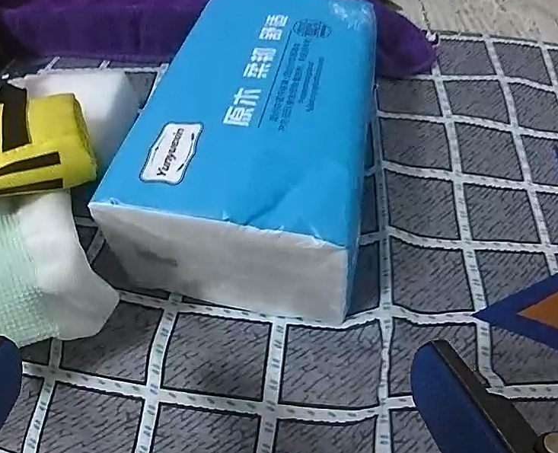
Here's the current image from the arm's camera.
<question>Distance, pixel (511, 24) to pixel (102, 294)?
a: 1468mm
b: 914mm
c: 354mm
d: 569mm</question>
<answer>c</answer>
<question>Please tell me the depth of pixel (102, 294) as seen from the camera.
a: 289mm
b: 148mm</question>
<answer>b</answer>
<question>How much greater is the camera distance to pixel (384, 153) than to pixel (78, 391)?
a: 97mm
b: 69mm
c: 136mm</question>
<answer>b</answer>
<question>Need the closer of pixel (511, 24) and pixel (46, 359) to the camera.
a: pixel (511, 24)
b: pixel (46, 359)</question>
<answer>b</answer>
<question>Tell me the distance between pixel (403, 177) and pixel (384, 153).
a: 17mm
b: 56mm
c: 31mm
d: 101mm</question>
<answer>a</answer>
